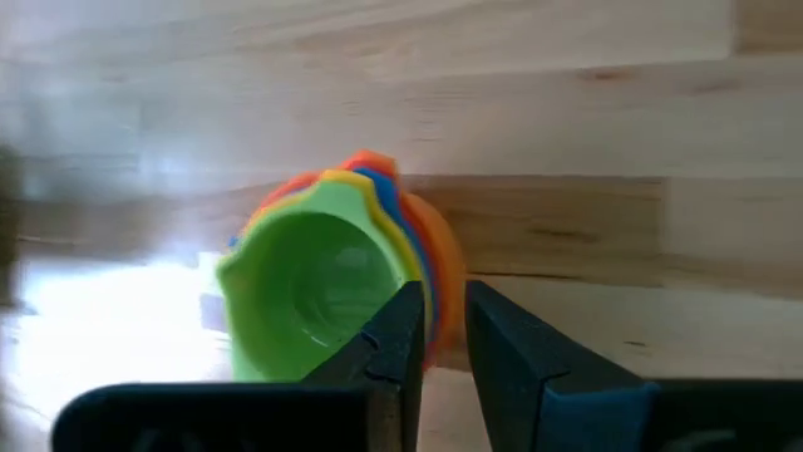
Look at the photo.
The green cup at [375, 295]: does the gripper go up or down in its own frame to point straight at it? down
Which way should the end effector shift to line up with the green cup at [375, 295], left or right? left
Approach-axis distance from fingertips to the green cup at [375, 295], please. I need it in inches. 1.8
